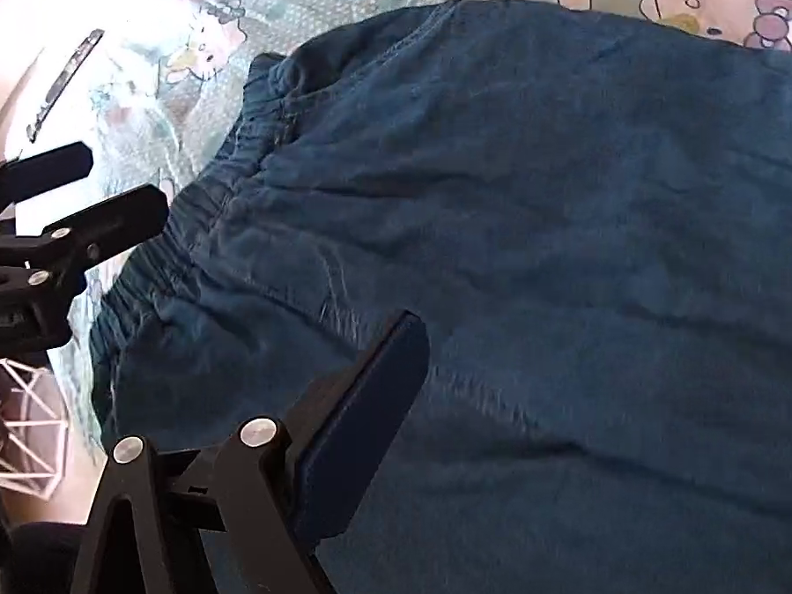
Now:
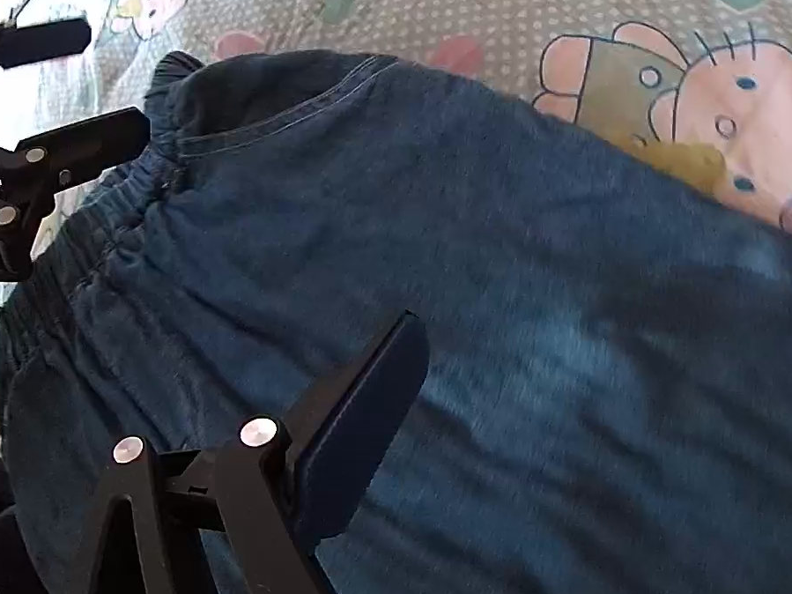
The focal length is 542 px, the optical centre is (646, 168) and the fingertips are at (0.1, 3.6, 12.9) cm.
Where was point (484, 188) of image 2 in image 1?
[544, 59]
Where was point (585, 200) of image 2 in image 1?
[612, 50]
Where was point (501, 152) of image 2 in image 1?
[552, 33]
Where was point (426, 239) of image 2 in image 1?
[511, 94]
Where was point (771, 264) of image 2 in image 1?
[746, 67]
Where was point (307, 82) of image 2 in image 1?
[394, 31]
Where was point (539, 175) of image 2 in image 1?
[579, 42]
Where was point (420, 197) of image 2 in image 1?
[501, 71]
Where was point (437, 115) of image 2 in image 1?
[503, 21]
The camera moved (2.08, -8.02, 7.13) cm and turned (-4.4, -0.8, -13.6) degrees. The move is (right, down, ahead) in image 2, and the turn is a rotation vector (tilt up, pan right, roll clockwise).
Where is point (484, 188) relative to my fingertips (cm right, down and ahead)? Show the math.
In image 1: (544, 59)
Lens distortion: small
With the camera's turn undone = (544, 59) rotated by (4.4, 0.8, 13.6) degrees = (584, -5)
Shift in y = -5 - 188 = -193 px
Pixels from centre = -5 - 168 = -173 px
Depth = (focal length * move down - pixels from centre * move ahead) / shift = (542 * (-8.02) - (-173) * 7.13) / (-193) = (-4346.84 - (-1233.49)) / (-193) = -3113.35 / (-193) = 16.1 cm
Right of the camera: about -5.0 cm
Down from the camera: about 0.6 cm
From the fingertips = (right, down, depth) - fingertips = (-5.0, 0.6, 16.1) - (0.1, 3.6, 12.9) = (-5.1, -3.0, 3.2) cm
Would the fingertips close on that exact spot? no
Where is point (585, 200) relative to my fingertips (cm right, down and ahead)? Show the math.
In image 1: (612, 50)
Lens distortion: small
With the camera's turn undone = (612, 50) rotated by (4.4, 0.8, 13.6) degrees = (653, 2)
Shift in y = 2 - 200 = -198 px
Pixels from centre = 2 - 168 = -166 px
Depth = (focal length * move down - pixels from centre * move ahead) / shift = (542 * (-8.02) - (-166) * 7.13) / (-198) = (-4346.84 - (-1183.58)) / (-198) = -3163.26 / (-198) = 16.0 cm
Right of the camera = (x - centre x) * depth / focal length = (585 - 646) * 16.0 / 542 = -1.8 cm
Down from the camera = (y - centre y) * depth / focal length = (200 - 168) * 16.0 / 542 = 0.9 cm
From the fingertips = (right, down, depth) - fingertips = (-1.8, 0.9, 16.0) - (0.1, 3.6, 12.9) = (-1.9, -2.7, 3.1) cm
Would the fingertips close on that exact spot? no
